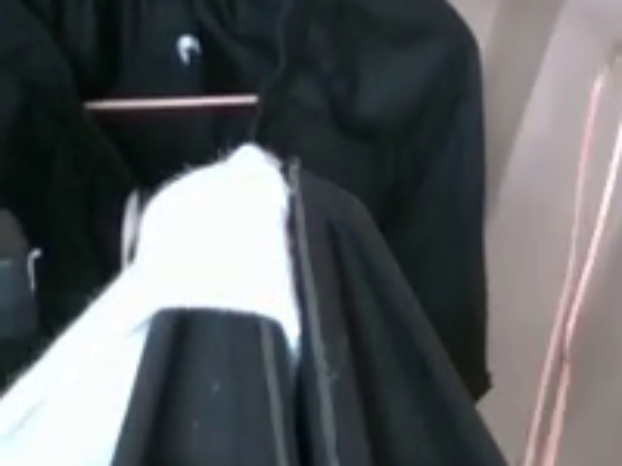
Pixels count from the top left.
<question>which one is more distant pixel (287, 76) or pixel (499, 256)</question>
<answer>pixel (499, 256)</answer>
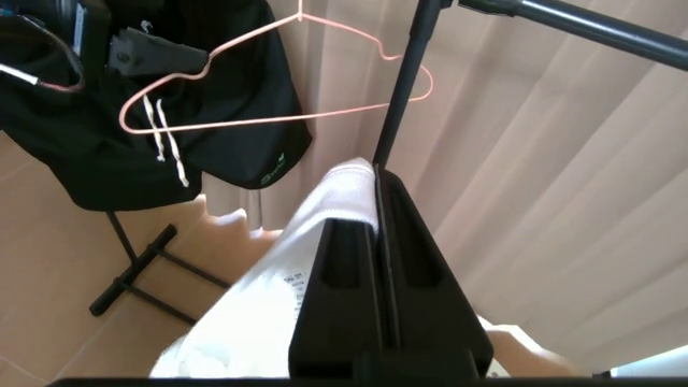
<question>which one is more distant pixel (617, 345) or pixel (639, 80)</question>
<answer>pixel (617, 345)</answer>
